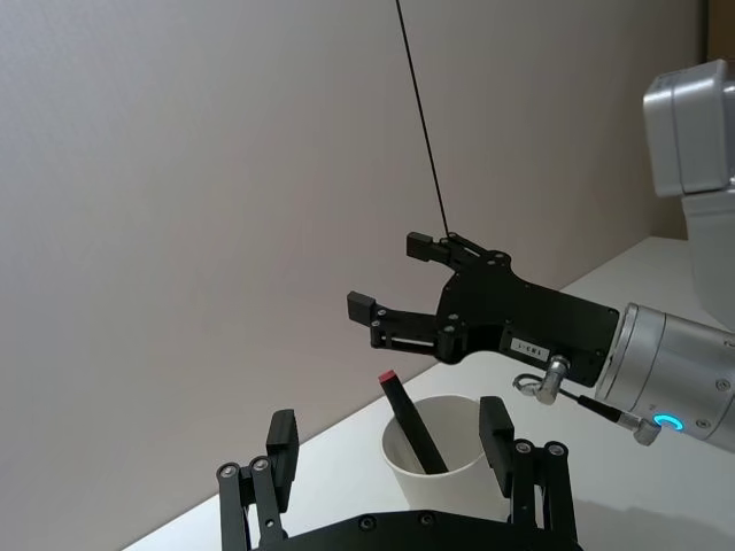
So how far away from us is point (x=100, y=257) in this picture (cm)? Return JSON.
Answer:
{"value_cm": 39.8}
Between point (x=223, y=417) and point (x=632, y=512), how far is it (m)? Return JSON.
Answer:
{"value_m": 0.386}
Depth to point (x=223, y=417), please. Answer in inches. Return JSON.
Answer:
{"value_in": 18.9}
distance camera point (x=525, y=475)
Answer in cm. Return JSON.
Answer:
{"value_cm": 15.0}
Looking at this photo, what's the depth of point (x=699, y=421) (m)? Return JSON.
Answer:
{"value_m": 0.214}
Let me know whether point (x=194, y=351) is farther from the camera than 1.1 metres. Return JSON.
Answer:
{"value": false}
